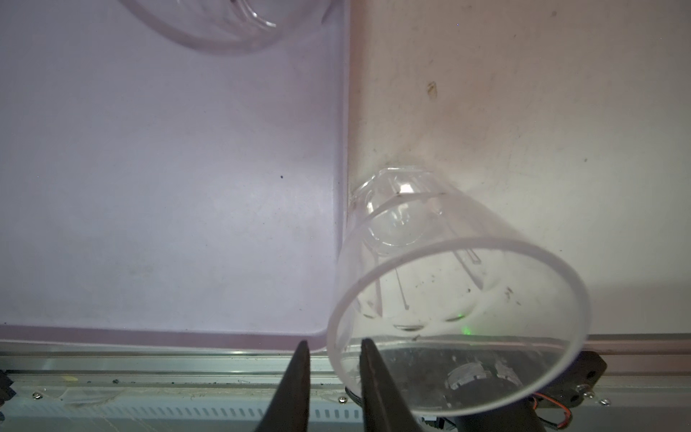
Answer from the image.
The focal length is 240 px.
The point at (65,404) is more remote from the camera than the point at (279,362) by 5.1 cm.
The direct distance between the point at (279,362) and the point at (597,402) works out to 32.1 cm.
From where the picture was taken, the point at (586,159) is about 14.2 cm away.
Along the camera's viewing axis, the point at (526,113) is 13.2 cm out.
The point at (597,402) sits 24.1 cm from the camera.
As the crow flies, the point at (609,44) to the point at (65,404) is 57.2 cm.
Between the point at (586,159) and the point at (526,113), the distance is 4.9 cm.
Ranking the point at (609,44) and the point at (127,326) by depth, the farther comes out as the point at (127,326).
